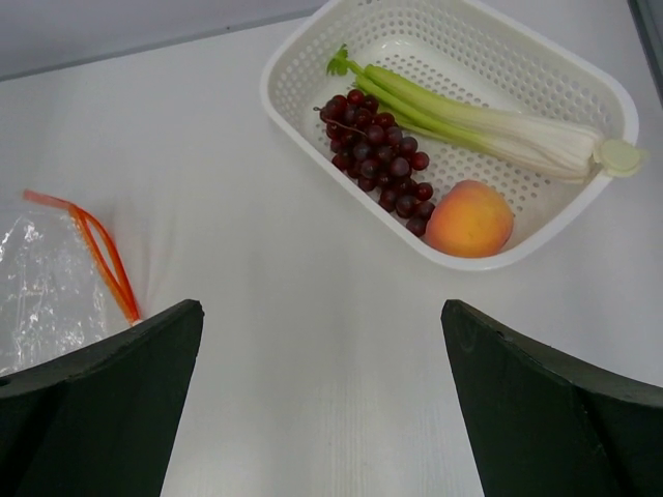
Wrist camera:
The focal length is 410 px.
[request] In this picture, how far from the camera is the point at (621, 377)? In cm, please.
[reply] Approximately 8.3 centimetres.
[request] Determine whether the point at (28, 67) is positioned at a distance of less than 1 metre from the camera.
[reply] Yep.
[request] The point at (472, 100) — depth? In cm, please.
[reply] Approximately 47.7 centimetres.
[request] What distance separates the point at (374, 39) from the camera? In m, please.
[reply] Approximately 0.520 metres.
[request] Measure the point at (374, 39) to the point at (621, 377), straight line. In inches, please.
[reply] Approximately 20.9 inches.
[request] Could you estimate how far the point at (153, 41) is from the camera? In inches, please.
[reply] Approximately 25.6 inches.
